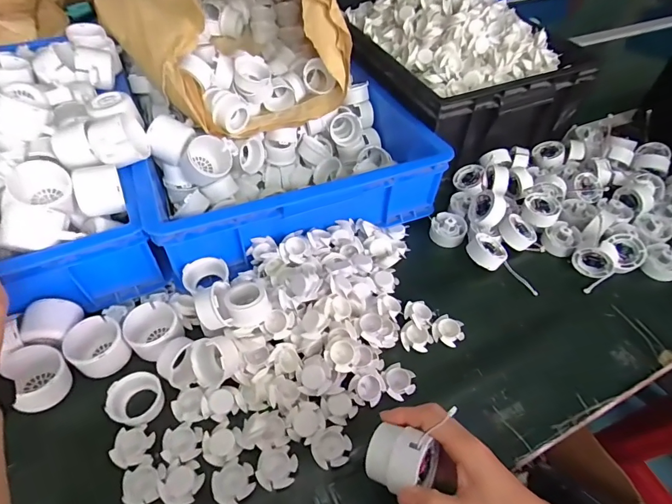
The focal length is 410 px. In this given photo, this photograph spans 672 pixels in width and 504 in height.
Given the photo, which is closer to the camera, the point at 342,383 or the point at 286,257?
the point at 342,383

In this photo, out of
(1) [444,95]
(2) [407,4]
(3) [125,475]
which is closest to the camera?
(3) [125,475]

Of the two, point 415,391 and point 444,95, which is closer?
point 415,391

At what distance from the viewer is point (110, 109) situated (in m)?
0.554

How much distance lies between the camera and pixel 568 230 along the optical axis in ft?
1.961

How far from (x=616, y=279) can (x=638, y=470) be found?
65.4 centimetres

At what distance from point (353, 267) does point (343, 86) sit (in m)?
0.287

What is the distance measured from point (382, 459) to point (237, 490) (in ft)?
0.523

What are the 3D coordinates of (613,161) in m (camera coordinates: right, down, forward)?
(0.489, -0.158, 0.692)

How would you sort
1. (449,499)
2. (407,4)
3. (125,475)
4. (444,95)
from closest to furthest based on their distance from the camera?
(449,499), (125,475), (444,95), (407,4)

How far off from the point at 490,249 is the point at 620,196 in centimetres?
27.1

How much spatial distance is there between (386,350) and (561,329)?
9.88 inches

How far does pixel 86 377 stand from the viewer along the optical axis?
482 mm

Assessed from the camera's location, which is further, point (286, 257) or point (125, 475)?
point (286, 257)

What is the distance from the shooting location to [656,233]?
611mm

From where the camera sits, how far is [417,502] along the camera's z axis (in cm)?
30.8

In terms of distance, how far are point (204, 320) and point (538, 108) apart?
0.627 metres

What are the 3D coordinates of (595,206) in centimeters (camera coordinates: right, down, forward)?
(41.9, -7.3, 63.5)

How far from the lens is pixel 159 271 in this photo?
54.1 cm

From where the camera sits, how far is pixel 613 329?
1.722 feet

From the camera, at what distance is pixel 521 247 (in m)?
0.595

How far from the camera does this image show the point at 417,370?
1.585 ft

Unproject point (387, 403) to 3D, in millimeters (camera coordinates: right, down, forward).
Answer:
(59, 170, 454)
